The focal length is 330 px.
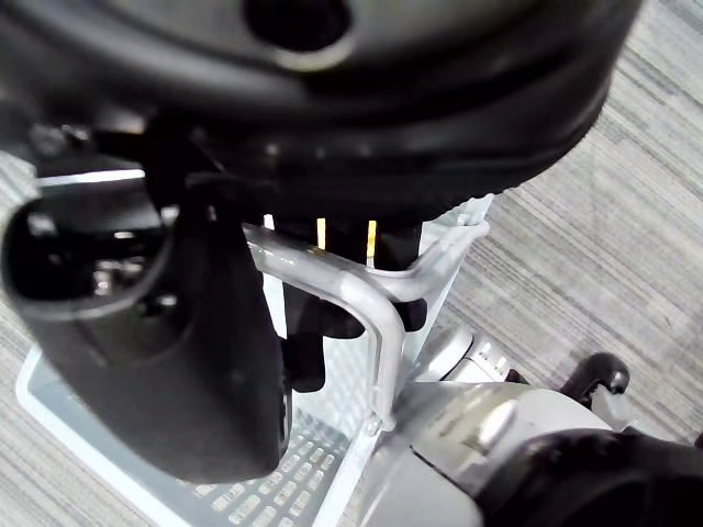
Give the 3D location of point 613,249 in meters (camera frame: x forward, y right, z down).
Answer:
(0.588, 0.455, -0.032)

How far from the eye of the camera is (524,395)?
11.7 centimetres

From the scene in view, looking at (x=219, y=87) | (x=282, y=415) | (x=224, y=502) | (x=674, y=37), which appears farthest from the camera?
(x=674, y=37)

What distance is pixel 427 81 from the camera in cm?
4.3

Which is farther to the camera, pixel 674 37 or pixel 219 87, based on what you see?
pixel 674 37

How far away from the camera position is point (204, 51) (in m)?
0.037

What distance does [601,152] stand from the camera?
0.586 meters

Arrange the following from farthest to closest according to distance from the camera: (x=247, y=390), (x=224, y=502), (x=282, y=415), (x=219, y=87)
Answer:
(x=224, y=502)
(x=282, y=415)
(x=247, y=390)
(x=219, y=87)

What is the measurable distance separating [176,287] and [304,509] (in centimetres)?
29.1

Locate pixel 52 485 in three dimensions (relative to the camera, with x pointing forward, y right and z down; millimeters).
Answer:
(721, -689, 492)

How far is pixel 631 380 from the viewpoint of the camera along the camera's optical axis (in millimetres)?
583

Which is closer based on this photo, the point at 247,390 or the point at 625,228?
the point at 247,390

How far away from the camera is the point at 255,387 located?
67 mm

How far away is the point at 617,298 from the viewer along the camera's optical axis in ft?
1.930

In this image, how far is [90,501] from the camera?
70.4 cm

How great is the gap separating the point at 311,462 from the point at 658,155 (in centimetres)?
73.3

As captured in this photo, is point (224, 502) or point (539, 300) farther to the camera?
point (539, 300)

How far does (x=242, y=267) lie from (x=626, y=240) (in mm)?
724

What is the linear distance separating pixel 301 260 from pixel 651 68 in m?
0.799

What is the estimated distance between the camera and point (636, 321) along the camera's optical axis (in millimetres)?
584

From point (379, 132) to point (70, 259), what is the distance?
0.150 ft

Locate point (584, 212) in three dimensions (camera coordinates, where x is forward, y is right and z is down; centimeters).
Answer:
(59.3, 40.6, -9.9)

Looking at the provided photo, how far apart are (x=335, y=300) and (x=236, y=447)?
0.129 feet
